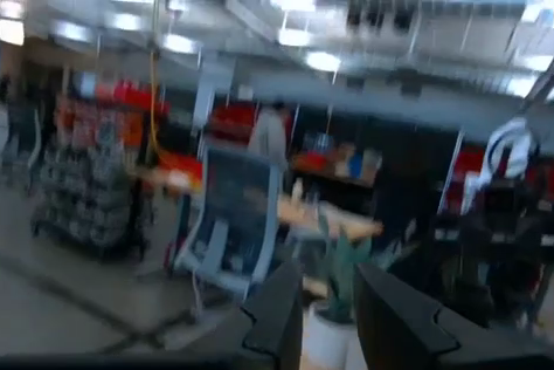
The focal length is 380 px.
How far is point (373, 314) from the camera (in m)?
0.087
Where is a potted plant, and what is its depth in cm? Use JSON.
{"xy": [331, 323], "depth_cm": 63.0}
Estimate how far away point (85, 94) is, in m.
3.078
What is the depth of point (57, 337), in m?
2.013
